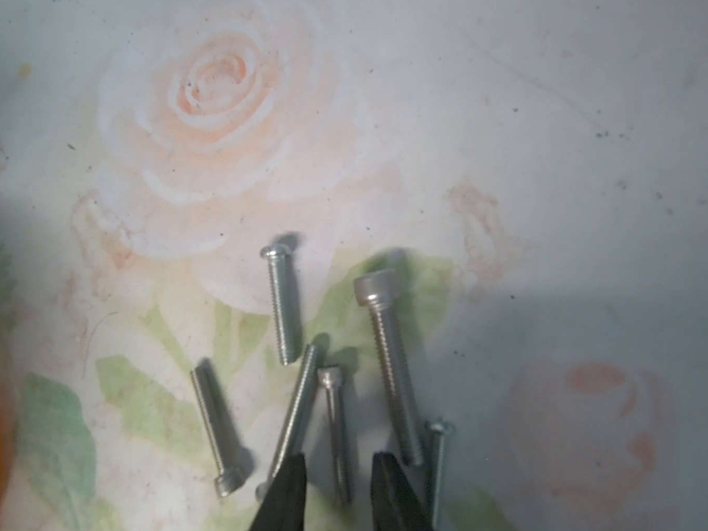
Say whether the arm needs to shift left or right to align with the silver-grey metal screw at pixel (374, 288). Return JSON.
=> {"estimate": "right"}
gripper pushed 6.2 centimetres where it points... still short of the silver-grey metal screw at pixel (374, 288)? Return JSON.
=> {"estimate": false}
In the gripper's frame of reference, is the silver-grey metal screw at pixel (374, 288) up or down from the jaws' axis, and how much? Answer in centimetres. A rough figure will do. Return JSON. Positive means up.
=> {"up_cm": 4}
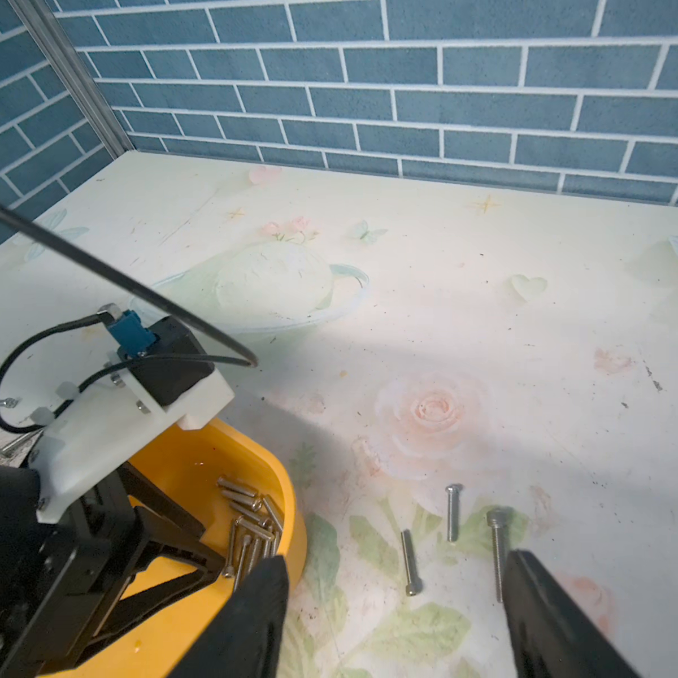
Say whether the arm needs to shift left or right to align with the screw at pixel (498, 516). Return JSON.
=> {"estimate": "right"}
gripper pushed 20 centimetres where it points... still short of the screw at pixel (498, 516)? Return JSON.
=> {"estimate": false}
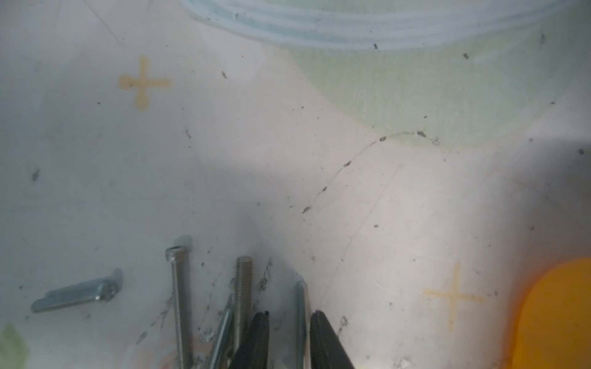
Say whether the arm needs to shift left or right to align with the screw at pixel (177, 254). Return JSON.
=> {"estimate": "left"}
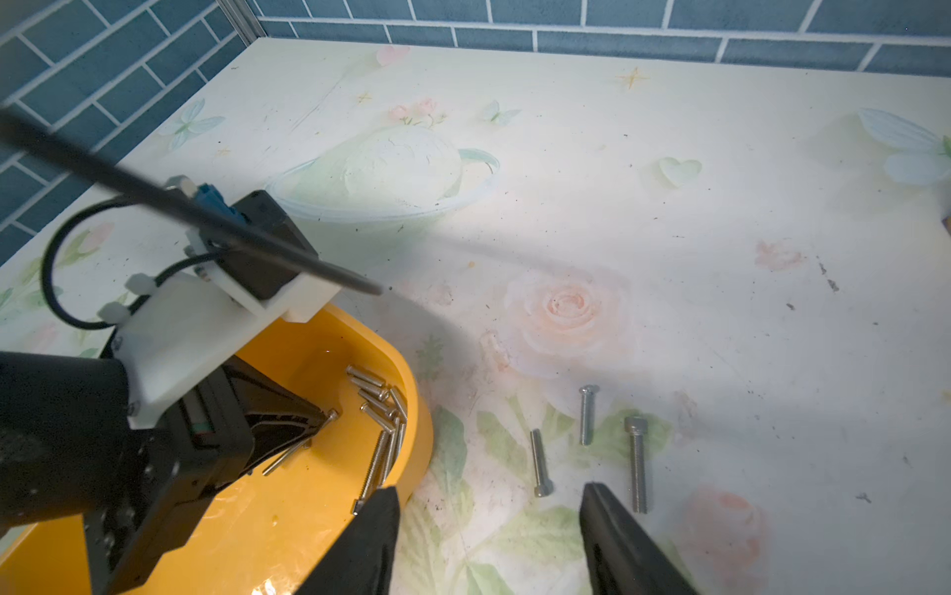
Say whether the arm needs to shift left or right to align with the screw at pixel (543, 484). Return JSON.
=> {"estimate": "right"}
